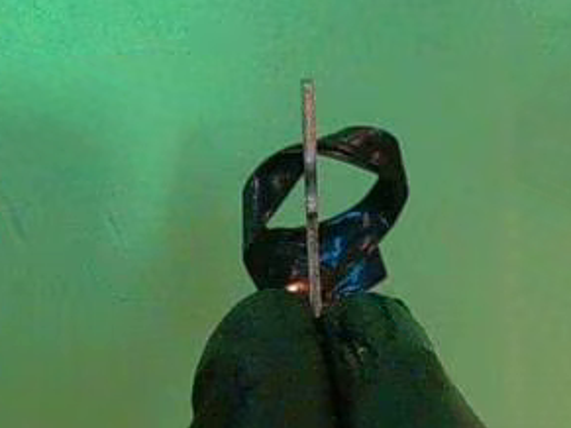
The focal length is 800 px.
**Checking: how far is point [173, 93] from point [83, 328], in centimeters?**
6.3 cm.

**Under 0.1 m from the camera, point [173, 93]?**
Nope.

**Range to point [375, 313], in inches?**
3.3 in.

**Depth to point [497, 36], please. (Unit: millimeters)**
206 mm.

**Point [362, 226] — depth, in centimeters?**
12.3 cm.

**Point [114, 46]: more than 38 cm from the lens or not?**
Nope.

